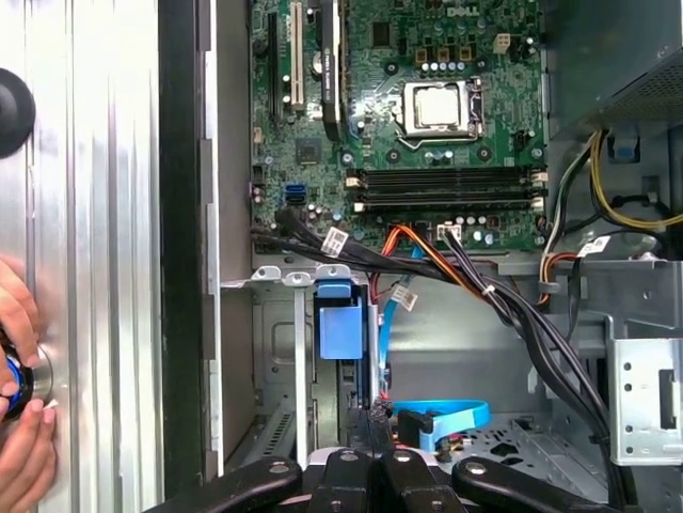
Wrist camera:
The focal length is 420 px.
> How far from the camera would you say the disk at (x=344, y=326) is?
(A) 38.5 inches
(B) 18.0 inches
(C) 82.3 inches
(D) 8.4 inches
(D) 8.4 inches
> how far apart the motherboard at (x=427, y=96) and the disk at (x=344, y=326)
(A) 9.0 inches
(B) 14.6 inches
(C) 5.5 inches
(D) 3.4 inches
(A) 9.0 inches
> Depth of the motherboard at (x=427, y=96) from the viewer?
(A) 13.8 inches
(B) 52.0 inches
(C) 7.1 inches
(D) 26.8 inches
(A) 13.8 inches
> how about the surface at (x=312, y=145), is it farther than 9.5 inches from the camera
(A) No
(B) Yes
(B) Yes
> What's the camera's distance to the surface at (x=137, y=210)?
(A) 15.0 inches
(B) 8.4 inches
(A) 15.0 inches
